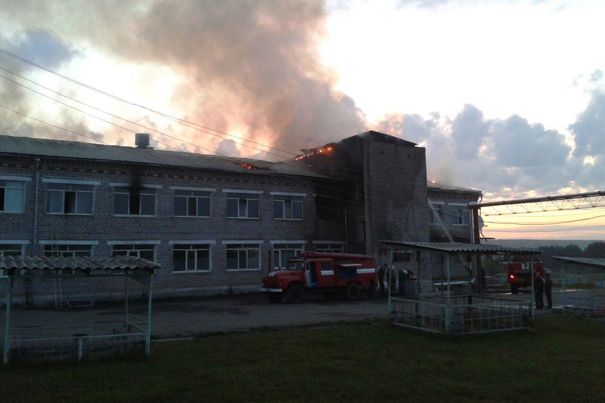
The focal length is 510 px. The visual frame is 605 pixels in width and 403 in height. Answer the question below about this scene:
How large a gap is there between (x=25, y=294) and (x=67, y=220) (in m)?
3.65

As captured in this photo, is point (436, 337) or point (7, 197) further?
point (7, 197)

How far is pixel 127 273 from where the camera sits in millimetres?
10711

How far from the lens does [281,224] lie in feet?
95.2

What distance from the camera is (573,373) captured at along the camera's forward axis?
370 inches

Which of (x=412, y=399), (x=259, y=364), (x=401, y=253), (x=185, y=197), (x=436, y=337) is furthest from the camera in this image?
(x=401, y=253)

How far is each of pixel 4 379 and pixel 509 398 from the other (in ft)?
27.0

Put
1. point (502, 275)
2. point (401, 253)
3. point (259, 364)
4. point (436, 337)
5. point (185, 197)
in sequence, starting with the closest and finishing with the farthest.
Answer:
1. point (259, 364)
2. point (436, 337)
3. point (185, 197)
4. point (401, 253)
5. point (502, 275)

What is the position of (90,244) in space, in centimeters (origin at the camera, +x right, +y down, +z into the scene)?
(-980, 200, 2347)

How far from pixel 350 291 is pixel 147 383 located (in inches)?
664

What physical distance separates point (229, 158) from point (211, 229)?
23.6ft

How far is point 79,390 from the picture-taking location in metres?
7.97

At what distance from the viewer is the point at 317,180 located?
30.7 metres

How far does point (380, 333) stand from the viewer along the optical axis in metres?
13.7

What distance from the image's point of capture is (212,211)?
26906 millimetres

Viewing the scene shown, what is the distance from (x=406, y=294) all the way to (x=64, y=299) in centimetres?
1613

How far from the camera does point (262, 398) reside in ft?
25.2

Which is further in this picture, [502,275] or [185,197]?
[502,275]

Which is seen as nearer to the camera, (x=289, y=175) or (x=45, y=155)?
(x=45, y=155)

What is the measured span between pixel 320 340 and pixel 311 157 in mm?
23660

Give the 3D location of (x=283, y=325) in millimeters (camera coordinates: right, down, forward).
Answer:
(-581, 3878, 15812)

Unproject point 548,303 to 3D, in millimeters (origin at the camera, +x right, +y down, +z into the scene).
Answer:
(9798, 4064, 20266)

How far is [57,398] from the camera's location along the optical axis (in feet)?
24.7
